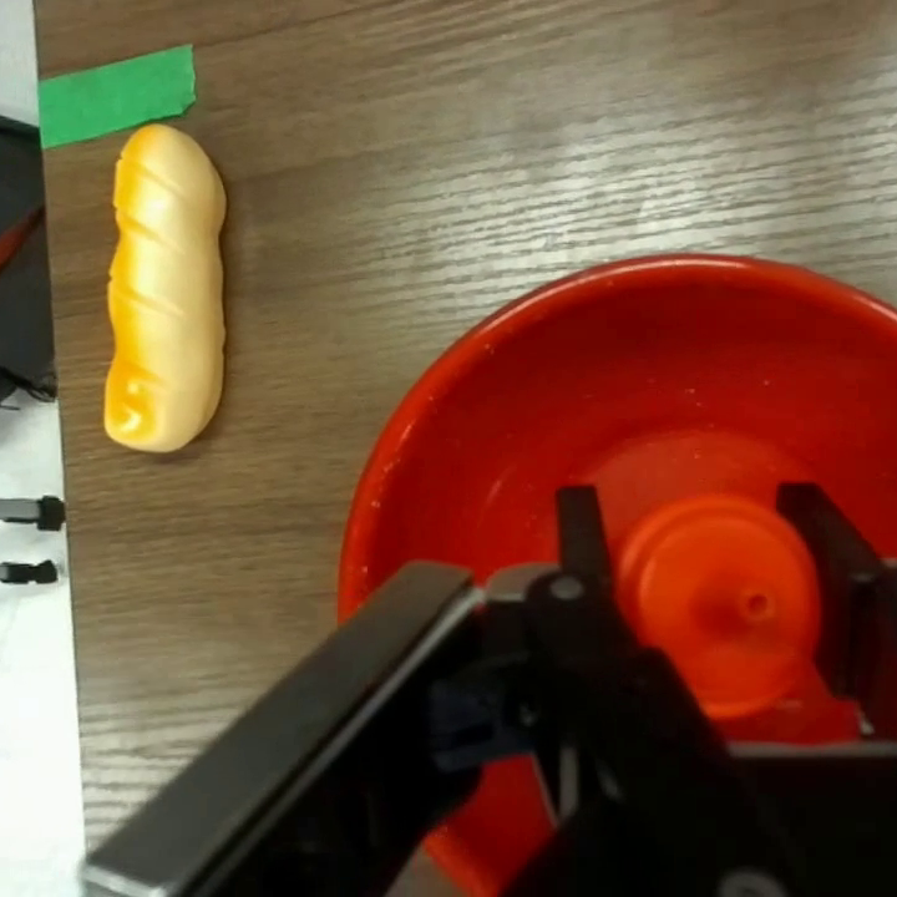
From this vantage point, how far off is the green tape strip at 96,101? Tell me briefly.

Looks like 31 cm.

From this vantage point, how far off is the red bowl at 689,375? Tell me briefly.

Looks like 25 cm.

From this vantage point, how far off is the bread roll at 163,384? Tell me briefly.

Looks like 27 cm.

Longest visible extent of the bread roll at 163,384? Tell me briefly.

Around 10 cm, longest side.

